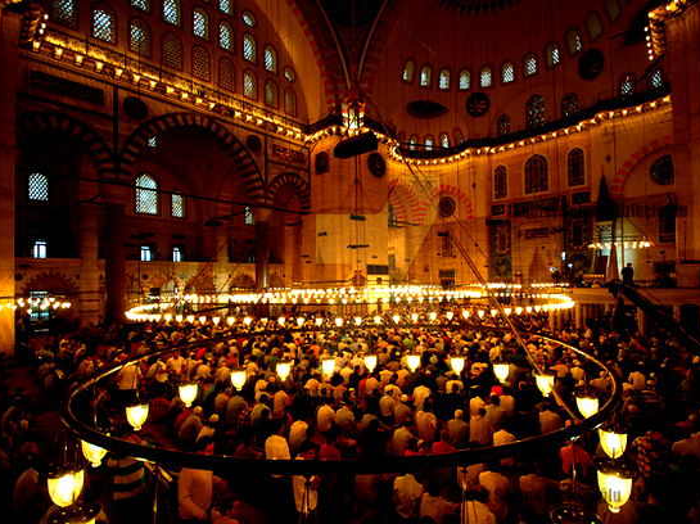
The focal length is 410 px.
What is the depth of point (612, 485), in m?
2.232
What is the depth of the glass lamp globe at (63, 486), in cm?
185.5
